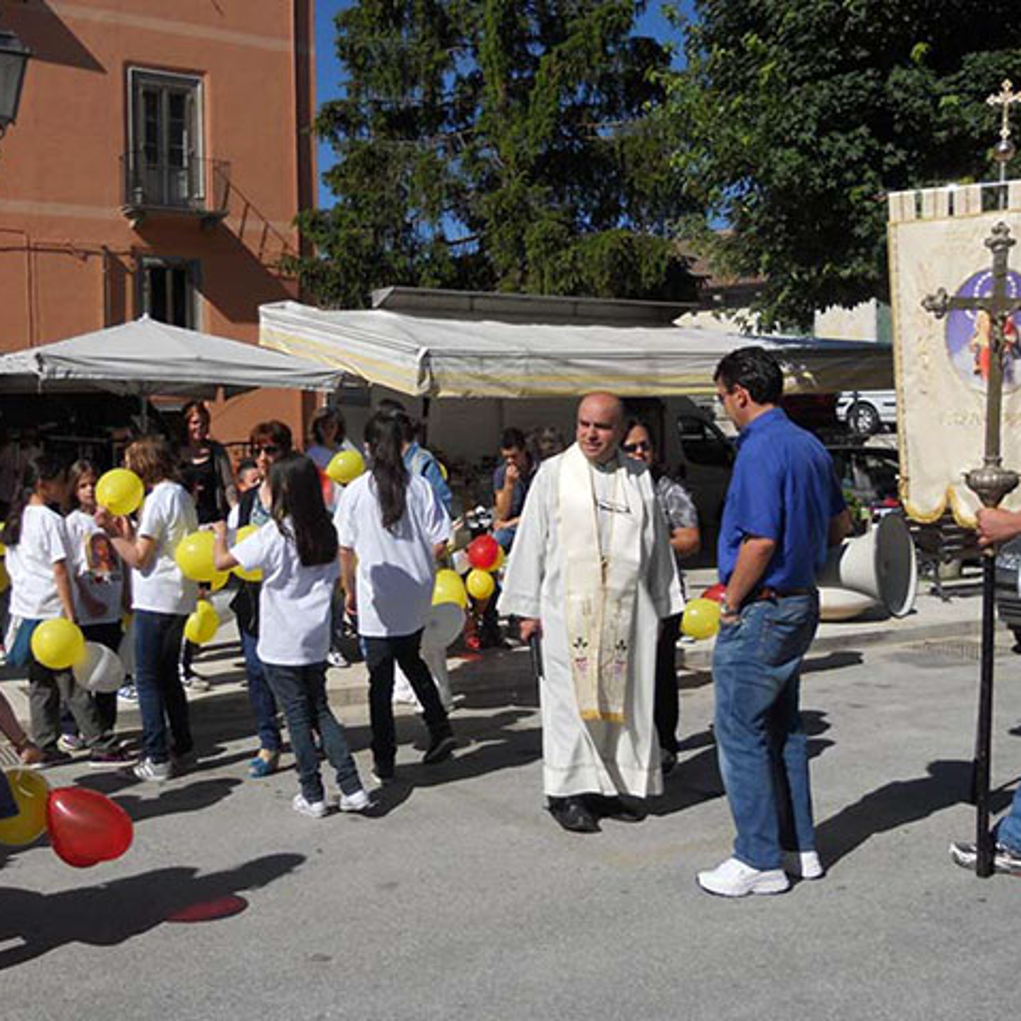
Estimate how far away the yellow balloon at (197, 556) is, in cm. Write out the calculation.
Opposite edges: (198, 529), (198, 583)
Real size ≈ 26.1 cm
Size in the image = 583 − 529 = 54 px
Focal length ≈ 1270 px
Distance = focal length × real size ÷ size in the image = 1270 × 26.1 ÷ 54 = 613.8 cm
